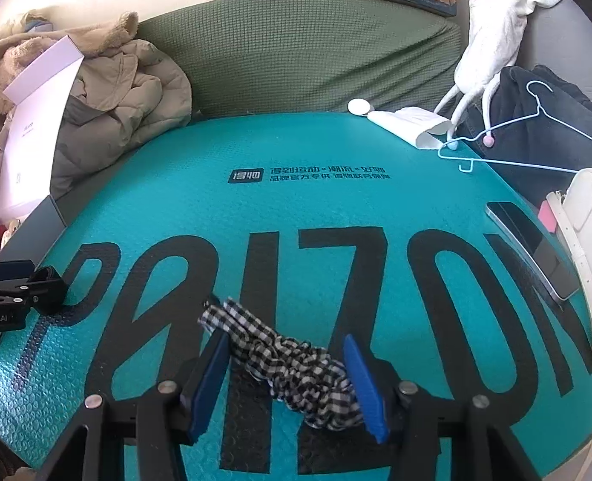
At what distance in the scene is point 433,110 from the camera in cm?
58.5

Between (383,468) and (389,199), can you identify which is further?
(389,199)

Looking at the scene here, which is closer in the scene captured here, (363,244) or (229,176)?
(363,244)

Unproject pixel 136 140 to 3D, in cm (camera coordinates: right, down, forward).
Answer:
(-33.2, -22.2, 45.2)

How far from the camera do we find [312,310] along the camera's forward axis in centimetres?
16.1

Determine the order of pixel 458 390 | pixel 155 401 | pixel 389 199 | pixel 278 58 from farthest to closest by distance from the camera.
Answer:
1. pixel 278 58
2. pixel 389 199
3. pixel 458 390
4. pixel 155 401

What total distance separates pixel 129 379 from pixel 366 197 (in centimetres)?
25.8

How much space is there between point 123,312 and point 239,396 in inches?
4.44

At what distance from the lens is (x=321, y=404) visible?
0.099 m

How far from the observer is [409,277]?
0.179 m

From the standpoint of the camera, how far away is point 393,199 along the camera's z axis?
259 millimetres

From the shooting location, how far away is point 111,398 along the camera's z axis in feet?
0.356

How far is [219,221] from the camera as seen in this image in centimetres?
23.5

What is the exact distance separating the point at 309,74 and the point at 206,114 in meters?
0.275

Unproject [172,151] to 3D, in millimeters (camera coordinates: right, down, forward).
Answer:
(-209, -157, 396)

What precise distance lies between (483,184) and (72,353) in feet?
1.632

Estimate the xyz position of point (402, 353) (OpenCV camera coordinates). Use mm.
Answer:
(64, 65, 134)

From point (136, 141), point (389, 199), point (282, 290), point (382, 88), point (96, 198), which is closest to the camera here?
point (282, 290)

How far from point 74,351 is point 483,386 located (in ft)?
0.925

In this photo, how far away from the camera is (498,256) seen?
193mm

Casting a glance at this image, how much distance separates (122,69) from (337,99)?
532 mm

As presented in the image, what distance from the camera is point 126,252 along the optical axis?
8.25 inches

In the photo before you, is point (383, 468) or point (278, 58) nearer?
point (383, 468)
